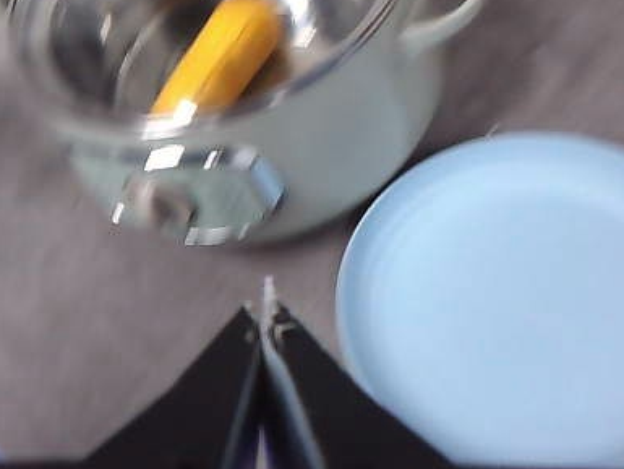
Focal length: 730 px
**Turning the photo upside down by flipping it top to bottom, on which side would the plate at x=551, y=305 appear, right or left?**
right

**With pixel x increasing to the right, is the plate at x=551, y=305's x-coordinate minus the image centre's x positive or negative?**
positive

